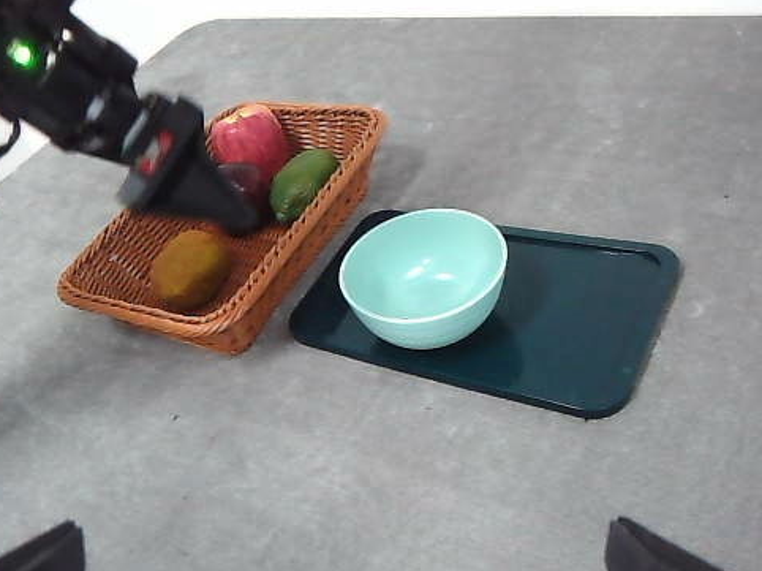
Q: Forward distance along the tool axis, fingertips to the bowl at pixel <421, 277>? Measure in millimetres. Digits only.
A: 440
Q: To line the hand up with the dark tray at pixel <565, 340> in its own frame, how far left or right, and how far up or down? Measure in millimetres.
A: right 153, down 88
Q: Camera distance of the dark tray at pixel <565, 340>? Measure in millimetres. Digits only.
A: 497
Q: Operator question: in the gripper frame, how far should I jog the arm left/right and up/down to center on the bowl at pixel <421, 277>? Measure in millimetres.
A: right 60, down 61
